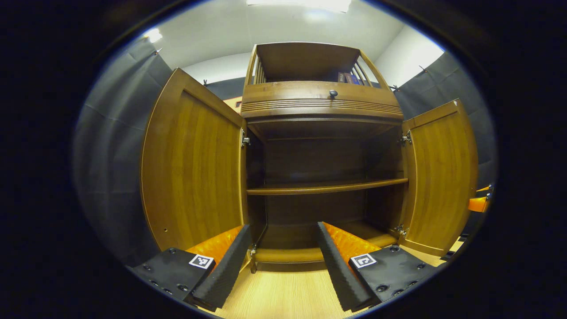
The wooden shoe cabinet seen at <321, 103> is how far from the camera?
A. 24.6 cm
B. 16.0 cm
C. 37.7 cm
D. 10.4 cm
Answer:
C. 37.7 cm
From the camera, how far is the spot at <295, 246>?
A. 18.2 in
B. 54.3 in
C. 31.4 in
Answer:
A. 18.2 in
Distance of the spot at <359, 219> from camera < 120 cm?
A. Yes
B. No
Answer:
A. Yes
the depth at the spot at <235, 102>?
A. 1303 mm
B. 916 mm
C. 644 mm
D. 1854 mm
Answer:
B. 916 mm
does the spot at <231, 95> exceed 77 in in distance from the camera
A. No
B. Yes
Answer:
A. No
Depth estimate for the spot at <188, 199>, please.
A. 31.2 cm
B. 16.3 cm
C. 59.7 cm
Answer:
B. 16.3 cm
